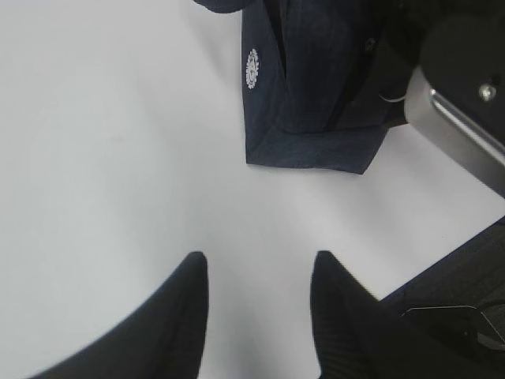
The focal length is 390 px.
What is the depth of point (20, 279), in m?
0.357
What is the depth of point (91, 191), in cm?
38.7
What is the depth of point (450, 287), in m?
1.129
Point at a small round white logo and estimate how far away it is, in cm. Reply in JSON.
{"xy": [253, 61], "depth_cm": 35.2}
